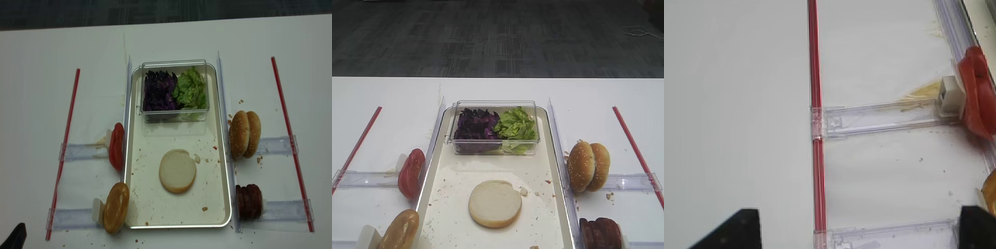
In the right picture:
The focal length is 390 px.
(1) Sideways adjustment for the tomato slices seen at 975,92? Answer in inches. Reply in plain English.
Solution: Seen from the wrist camera, the tomato slices seen at 975,92 is offset from the fingertips by 4.2 inches to the right.
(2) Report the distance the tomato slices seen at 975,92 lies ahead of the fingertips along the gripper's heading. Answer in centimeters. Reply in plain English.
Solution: Counting only the direction the gripper points, the tomato slices seen at 975,92 is ahead of the jaw tips by 23.8 centimeters.
